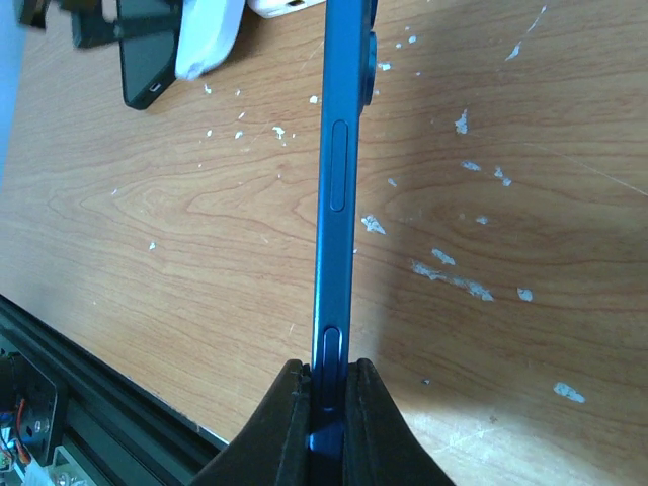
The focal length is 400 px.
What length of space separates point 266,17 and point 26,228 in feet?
1.32

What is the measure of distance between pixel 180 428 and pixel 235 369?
71 millimetres

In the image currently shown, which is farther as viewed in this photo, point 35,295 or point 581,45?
point 35,295

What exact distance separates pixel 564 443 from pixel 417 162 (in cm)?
10.9

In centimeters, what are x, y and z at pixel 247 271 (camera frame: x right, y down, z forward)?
(-4.1, 1.7, 21.6)

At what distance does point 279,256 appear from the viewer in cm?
20.3

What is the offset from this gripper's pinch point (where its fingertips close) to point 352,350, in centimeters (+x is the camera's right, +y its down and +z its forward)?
(1.1, 1.4, 7.4)

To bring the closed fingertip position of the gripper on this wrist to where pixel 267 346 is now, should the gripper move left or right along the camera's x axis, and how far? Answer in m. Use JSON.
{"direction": "left", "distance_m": 0.030}

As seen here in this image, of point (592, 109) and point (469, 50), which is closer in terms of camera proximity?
point (592, 109)

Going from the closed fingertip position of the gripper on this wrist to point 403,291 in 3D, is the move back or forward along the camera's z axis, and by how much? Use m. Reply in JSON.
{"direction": "forward", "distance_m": 0.063}

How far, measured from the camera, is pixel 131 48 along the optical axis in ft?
1.01

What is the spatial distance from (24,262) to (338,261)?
0.50 metres

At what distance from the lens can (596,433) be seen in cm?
11.6

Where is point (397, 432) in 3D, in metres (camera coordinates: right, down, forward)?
(0.012, 0.030, 0.063)

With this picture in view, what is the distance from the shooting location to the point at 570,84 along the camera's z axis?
0.13 meters

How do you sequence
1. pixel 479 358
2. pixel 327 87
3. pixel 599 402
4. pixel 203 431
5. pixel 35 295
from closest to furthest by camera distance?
pixel 327 87 → pixel 599 402 → pixel 479 358 → pixel 203 431 → pixel 35 295

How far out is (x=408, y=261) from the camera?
0.16 meters

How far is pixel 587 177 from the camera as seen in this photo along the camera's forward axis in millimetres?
124

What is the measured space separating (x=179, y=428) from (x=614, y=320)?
0.780 ft

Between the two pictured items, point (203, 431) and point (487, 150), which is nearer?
point (487, 150)

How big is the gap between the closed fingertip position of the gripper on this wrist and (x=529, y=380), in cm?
7.4

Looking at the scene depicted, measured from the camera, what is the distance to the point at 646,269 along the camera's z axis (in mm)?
113

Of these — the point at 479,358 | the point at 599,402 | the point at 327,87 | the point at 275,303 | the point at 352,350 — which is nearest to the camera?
the point at 327,87

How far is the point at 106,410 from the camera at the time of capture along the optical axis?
0.951 ft

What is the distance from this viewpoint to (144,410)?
0.27m

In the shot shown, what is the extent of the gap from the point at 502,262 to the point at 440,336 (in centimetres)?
3.5

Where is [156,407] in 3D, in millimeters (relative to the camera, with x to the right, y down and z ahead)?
(-111, 111, 262)
